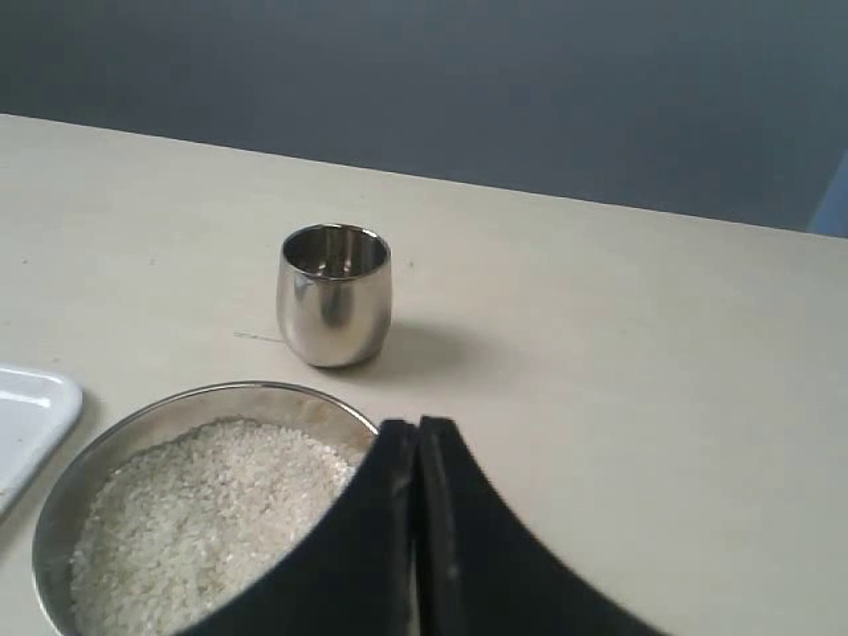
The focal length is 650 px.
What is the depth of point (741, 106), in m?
0.783
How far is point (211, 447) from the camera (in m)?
0.307
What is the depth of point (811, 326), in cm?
51.9
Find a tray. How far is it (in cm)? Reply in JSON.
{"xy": [27, 404], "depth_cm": 37.1}
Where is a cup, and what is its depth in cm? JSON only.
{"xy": [334, 296], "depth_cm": 37.8}
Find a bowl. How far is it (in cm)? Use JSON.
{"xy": [160, 415], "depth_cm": 29.6}
